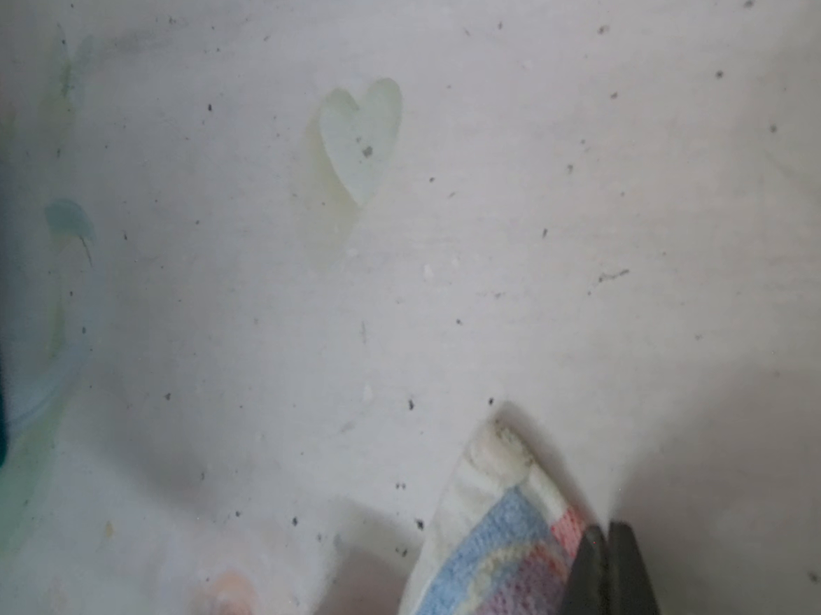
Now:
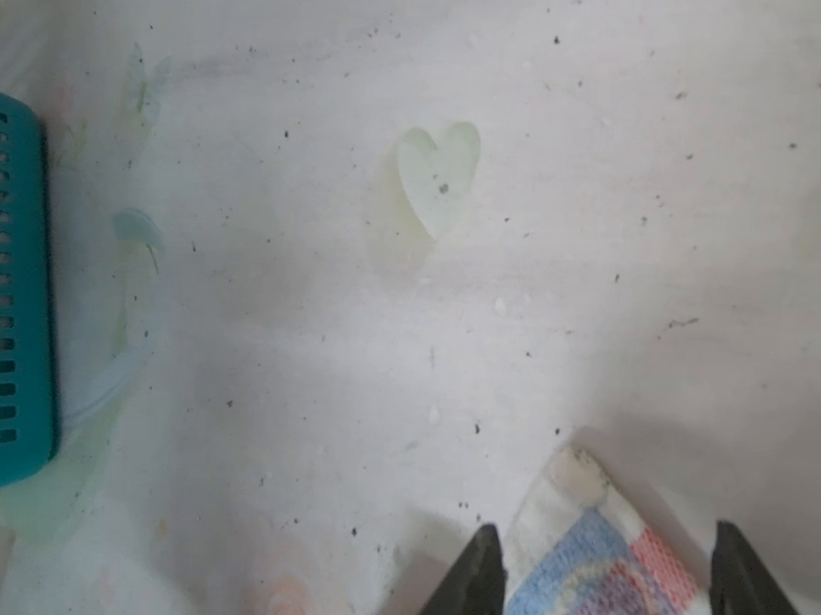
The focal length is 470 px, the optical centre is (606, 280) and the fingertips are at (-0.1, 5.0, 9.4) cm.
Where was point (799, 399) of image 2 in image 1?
[734, 348]
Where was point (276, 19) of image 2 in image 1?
out of view
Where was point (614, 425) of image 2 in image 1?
[547, 390]
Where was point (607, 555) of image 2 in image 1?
[527, 537]
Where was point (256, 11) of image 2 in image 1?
out of view
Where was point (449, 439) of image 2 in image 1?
[384, 417]
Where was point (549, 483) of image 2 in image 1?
[470, 464]
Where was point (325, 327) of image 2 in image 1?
[257, 309]
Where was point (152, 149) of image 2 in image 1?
[79, 135]
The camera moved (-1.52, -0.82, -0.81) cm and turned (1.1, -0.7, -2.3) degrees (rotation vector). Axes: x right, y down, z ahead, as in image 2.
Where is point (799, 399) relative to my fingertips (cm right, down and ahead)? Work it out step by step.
In image 1: (734, 348)
Lens distortion: small
With the camera's turn undone = (734, 348) rotated by (-1.1, 0.7, 2.3) degrees = (738, 363)
Disparity in x = 738 - 799 = -61 px
Pixels from centre = 738 - 606 = 132 px
Depth = (focal length * move right - pixels from centre * move ahead) / disparity = (470 * (-1.52) - 132 * (-0.81)) / (-61) = (-714.4 - (-106.92)) / (-61) = -607.48 / (-61) = 10.0 cm
Right of the camera ≈ 4.1 cm
Down from the camera ≈ 2.3 cm
From the fingertips = (right, down, depth) - fingertips = (4.1, 2.3, 10.0) - (-0.1, 5.0, 9.4) = (4.2, -2.7, 0.6) cm
Is that point where the fingertips would close? no
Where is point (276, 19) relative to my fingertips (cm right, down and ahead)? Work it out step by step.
In image 1: out of view, so can't triangulate
Depth ≈ 18.2 cm
Right of the camera ≈ -12.8 cm
Down from the camera ≈ -9.5 cm
From the fingertips = (right, down, depth) - fingertips = (-12.8, -9.5, 18.2) - (-0.1, 5.0, 9.4) = (-12.7, -14.5, 8.8) cm
Is that point where the fingertips would close? no
